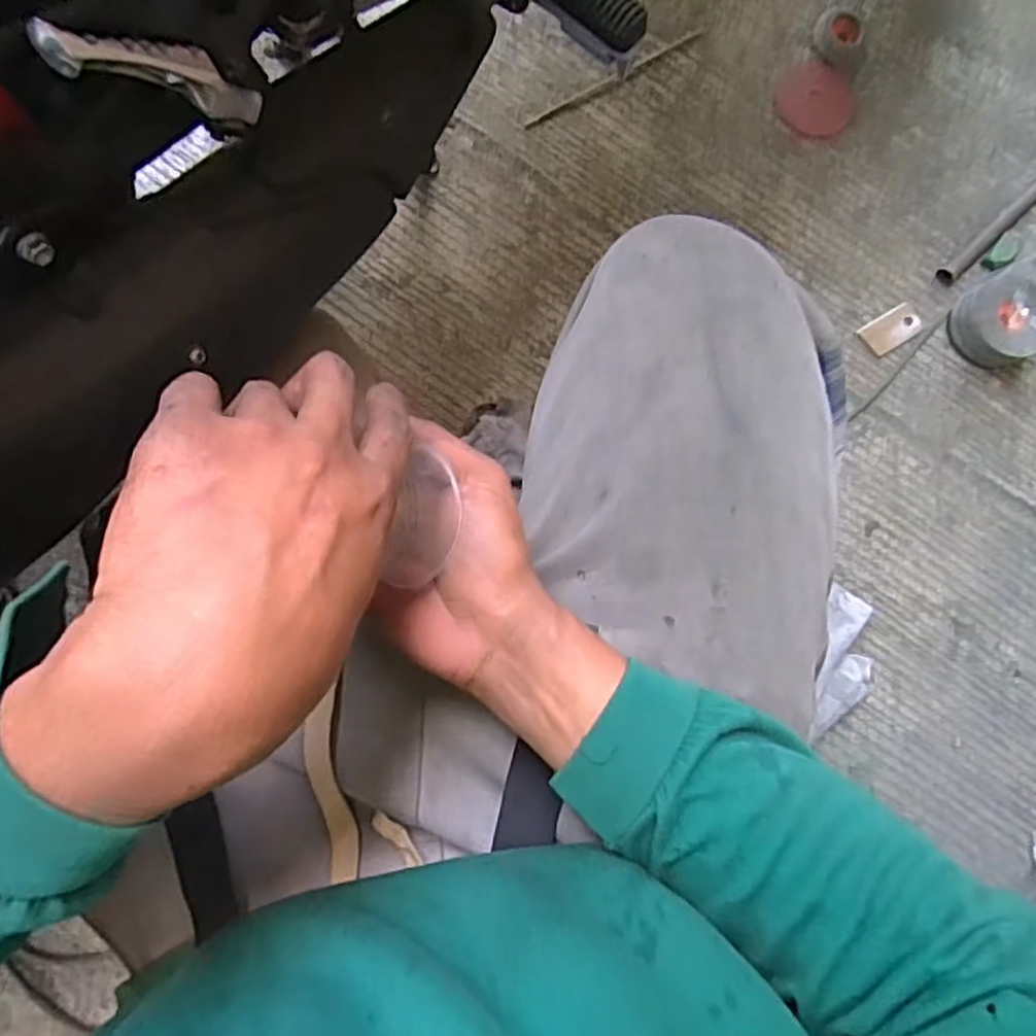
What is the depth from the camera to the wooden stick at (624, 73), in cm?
85.3
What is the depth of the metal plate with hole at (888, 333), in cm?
85.1
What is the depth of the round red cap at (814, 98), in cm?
87.7
